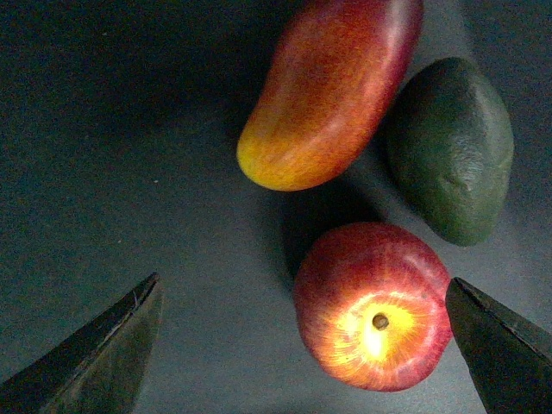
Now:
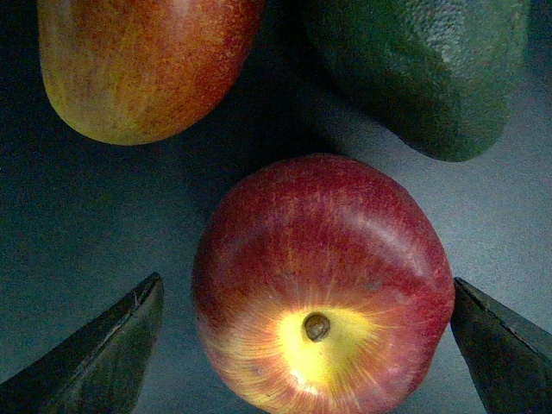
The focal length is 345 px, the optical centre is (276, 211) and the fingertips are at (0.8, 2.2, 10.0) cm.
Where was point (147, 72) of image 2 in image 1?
[317, 156]
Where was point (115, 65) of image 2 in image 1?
[302, 149]
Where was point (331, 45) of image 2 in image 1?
[408, 164]
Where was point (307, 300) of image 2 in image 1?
[388, 298]
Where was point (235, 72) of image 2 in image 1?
[350, 165]
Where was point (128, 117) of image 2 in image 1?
[292, 175]
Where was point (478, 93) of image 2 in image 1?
[481, 209]
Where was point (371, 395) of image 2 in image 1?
[406, 370]
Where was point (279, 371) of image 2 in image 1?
[358, 342]
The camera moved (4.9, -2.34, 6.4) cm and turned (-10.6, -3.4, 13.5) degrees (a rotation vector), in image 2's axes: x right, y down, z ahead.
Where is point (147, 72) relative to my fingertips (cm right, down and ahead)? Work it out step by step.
Same point in image 1: (317, 156)
Lens distortion: small
With the camera's turn undone = (317, 156) rotated by (10.6, 3.4, -13.5) degrees = (318, 76)
Shift in x = 318 − 147 = 171 px
Pixels from centre = 318 − 276 = 42 px
Depth = (focal length × move right − pixels from centre × move ahead) / shift = (345 × 4.9 − 42 × 6.4) / 171 = (1690.5 − 268.8) / 171 = 1421.7 / 171 = 8.3 cm
Right of the camera = (x − centre x) × depth / focal length = (147 − 276) × 8.3 / 345 = -3.1 cm
Down from the camera = (y − centre y) × depth / focal length = (72 − 211) × 8.3 / 345 = -3.3 cm
Offset = (right, down, depth) − fingertips = (-3.1, -3.3, 8.3) − (0.8, 2.2, 10.0) = (-3.9, -5.5, -1.7) cm
Between the fingers? no
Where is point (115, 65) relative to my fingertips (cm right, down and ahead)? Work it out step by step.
Same point in image 1: (302, 149)
Lens distortion: small
With the camera's turn undone = (302, 149) rotated by (10.6, 3.4, -13.5) degrees = (301, 73)
Shift in x = 301 − 115 = 186 px
Pixels from centre = 301 − 276 = 25 px
Depth = (focal length × move right − pixels from centre × move ahead) / shift = (345 × 4.9 − 25 × 6.4) / 186 = (1690.5 − 160) / 186 = 1530.5 / 186 = 8.2 cm
Right of the camera = (x − centre x) × depth / focal length = (115 − 276) × 8.2 / 345 = -3.8 cm
Down from the camera = (y − centre y) × depth / focal length = (65 − 211) × 8.2 / 345 = -3.5 cm
Offset = (right, down, depth) − fingertips = (-3.8, -3.5, 8.2) − (0.8, 2.2, 10.0) = (-4.6, -5.7, -1.8) cm
Between the fingers? no
